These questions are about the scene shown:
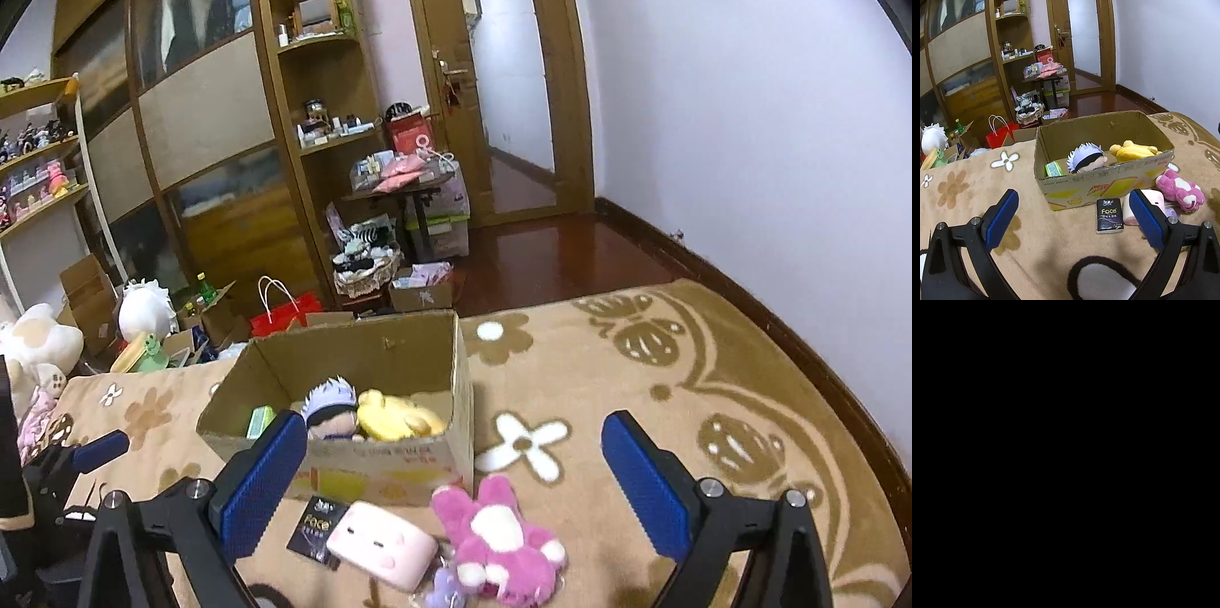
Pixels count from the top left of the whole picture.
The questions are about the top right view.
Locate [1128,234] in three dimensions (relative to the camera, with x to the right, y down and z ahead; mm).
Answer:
(102, 150, 205)

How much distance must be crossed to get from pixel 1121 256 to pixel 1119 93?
85.62 inches

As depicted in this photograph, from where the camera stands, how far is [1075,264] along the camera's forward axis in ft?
0.584

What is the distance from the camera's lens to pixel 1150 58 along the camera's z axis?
118.5 cm

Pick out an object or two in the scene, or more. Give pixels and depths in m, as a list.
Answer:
- yellow plush toy [1133,151]: 0.240 m
- beige flowered plush blanket [967,192]: 0.312 m
- green rectangular pack [1053,169]: 0.270 m

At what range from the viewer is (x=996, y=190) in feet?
1.032

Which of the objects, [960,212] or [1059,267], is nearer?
[1059,267]

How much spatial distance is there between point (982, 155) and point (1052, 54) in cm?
147.9

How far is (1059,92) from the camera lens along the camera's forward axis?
1.454 m

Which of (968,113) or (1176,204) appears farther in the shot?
(968,113)

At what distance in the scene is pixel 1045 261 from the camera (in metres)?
0.185

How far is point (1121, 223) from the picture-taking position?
20.8cm

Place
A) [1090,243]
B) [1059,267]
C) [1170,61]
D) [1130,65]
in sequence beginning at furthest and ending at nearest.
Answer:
[1130,65] > [1170,61] > [1090,243] > [1059,267]

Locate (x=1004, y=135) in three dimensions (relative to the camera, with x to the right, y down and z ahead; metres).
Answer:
(-0.404, -0.087, 0.815)

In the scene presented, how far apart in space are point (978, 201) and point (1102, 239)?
30.0cm

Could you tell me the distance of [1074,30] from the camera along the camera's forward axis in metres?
1.383

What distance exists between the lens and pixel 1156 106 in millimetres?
1392

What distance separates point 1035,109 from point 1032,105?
0.066m
